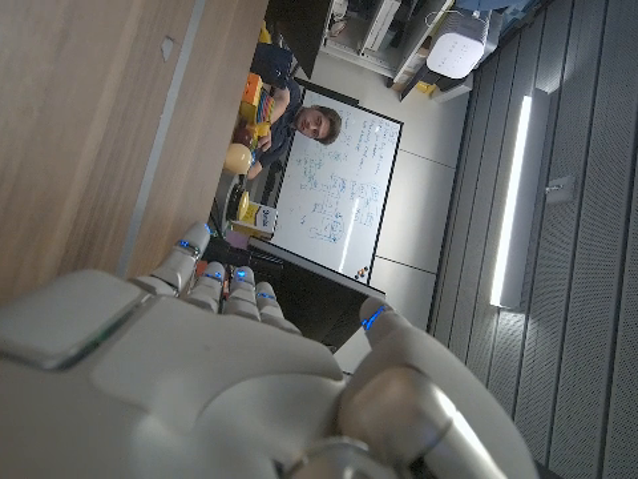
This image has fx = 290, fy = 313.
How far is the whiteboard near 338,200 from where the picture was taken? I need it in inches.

81.7 in.

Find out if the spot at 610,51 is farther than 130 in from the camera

No.

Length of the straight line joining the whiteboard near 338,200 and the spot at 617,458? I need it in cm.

169.7 cm.

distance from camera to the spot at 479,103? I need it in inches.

95.6 in.

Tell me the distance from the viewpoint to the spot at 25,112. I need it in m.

0.116 m.

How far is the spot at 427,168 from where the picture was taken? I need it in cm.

246.8 cm.

